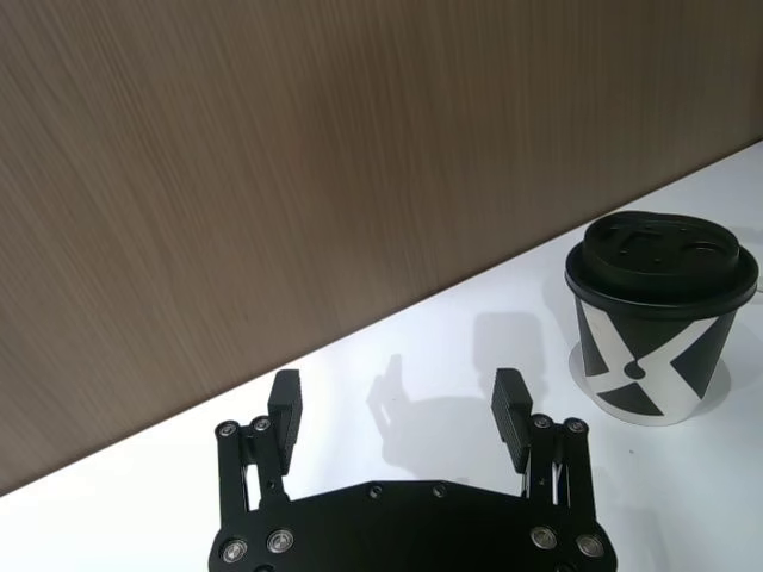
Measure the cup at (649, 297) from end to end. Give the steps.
Actual size ≈ 11.8 cm
Edges: (598, 405), (688, 217)
Size in pixels = sqrt((688 - 598)^2 + (405 - 217)^2) = 208 px
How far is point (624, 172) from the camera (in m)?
0.511
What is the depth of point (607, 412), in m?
0.280
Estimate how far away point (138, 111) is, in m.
0.285
